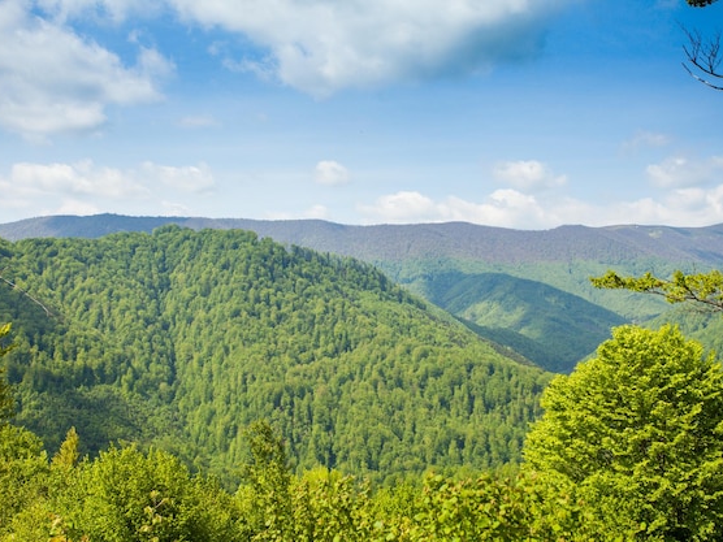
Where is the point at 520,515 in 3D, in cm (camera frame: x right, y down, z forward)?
(306, 469, 1057)

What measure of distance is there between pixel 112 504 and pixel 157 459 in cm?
931

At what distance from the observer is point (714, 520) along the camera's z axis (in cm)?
2765

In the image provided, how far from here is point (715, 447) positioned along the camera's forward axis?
2900cm

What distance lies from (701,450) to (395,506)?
95.5ft

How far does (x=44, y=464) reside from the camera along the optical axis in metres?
61.5

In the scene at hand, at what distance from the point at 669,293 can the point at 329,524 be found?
12939mm

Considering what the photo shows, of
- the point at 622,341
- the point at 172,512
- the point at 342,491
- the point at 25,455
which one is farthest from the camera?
the point at 25,455

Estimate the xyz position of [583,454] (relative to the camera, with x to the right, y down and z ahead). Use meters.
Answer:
(12.94, 10.71, 32.23)

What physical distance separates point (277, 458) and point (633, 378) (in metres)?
24.4

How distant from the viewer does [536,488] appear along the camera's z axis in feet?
38.1

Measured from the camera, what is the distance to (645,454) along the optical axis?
3004 centimetres

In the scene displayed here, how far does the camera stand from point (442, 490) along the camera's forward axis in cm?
1054

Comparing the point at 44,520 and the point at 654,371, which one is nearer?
the point at 654,371

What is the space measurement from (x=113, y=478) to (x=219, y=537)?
1031 centimetres

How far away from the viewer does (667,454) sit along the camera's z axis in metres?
28.7

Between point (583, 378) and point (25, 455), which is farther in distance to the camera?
point (25, 455)

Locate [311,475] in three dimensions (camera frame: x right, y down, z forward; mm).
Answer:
(-4741, 19253, 51435)

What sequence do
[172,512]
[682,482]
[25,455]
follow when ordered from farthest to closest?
[25,455] > [172,512] > [682,482]

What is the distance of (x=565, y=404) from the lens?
35.5 metres

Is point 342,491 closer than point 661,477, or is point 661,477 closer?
point 342,491

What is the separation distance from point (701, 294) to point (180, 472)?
44508 millimetres

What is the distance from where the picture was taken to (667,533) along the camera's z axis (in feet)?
93.6
